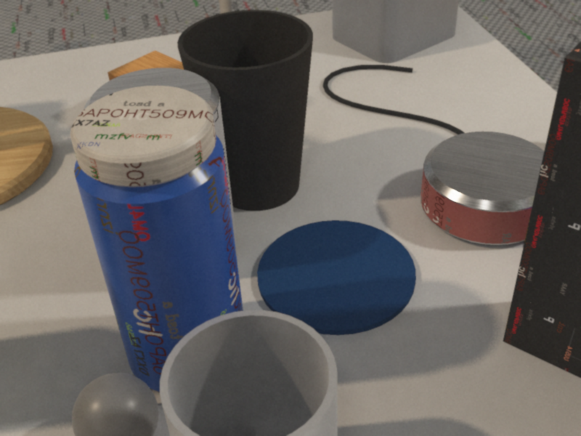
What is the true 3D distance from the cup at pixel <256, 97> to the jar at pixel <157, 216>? 5.9 inches.
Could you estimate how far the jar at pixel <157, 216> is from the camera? 11.4 inches.
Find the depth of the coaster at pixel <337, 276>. 16.8 inches.
